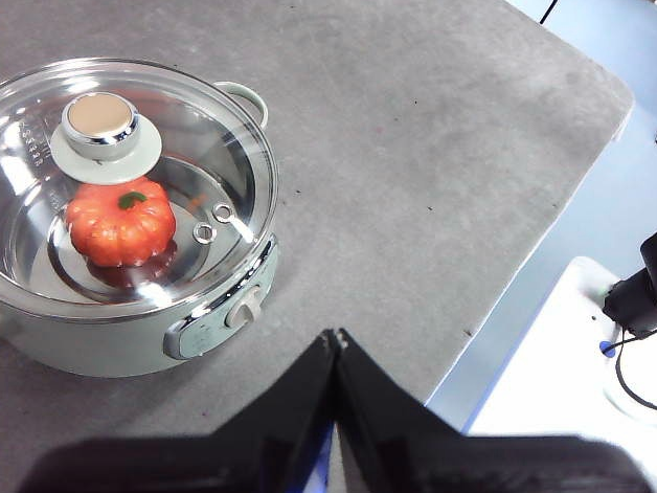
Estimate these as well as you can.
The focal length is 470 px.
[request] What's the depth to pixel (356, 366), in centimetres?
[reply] 10.5 centimetres
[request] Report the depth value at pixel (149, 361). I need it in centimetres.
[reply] 37.4 centimetres
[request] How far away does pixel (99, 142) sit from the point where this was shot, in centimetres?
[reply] 31.0 centimetres
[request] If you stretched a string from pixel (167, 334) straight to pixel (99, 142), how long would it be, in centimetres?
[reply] 13.8 centimetres
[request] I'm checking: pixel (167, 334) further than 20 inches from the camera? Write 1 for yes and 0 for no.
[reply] 0
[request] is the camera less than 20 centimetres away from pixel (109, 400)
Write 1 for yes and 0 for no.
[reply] 0
